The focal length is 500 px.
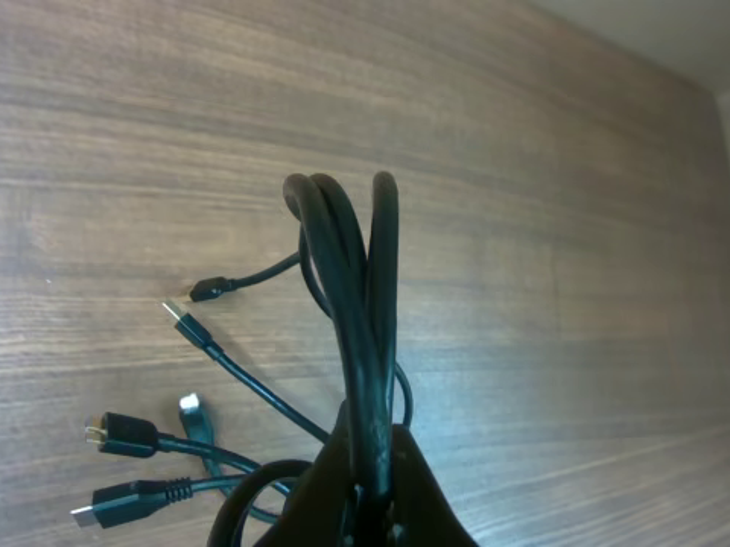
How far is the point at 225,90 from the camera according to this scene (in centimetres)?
34.9

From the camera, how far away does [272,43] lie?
377 mm

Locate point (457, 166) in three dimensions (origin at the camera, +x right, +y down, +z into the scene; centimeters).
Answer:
(8.5, -9.9, 45.2)

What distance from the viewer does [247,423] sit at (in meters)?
0.314

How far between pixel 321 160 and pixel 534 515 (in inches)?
13.80

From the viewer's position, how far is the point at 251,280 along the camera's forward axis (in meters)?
0.331

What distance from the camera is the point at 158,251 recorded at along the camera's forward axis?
306mm

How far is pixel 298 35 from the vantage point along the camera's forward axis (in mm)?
390

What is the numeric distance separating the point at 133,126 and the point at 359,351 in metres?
0.293

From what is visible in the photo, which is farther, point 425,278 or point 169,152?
point 425,278

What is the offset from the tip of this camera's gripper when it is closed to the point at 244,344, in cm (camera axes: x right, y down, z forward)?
(-7.9, 1.2, 22.7)

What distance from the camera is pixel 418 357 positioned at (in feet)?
1.281

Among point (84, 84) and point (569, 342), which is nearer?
point (84, 84)

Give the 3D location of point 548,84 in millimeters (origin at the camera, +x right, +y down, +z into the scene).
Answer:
(206, -213, 550)

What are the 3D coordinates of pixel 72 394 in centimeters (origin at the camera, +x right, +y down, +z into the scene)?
(-16.0, 6.6, 27.0)

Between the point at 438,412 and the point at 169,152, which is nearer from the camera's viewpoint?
the point at 169,152

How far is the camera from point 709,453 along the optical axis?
0.583 metres

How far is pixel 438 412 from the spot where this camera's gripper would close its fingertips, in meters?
0.311

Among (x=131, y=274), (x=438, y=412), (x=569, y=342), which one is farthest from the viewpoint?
(x=569, y=342)

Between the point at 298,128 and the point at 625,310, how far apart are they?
16.28 inches

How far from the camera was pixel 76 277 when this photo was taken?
0.281 meters

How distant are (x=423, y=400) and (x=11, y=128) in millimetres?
323

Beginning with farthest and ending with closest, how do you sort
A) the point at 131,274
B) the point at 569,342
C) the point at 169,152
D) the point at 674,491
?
the point at 674,491
the point at 569,342
the point at 169,152
the point at 131,274

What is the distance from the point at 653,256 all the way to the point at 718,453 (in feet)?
0.843

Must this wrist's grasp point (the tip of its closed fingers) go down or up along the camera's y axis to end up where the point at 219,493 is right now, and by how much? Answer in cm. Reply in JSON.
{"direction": "down", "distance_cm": 9.9}

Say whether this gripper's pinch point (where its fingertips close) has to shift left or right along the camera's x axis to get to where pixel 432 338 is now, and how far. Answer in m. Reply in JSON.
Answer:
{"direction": "right", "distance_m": 0.054}

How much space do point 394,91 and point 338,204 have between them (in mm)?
366
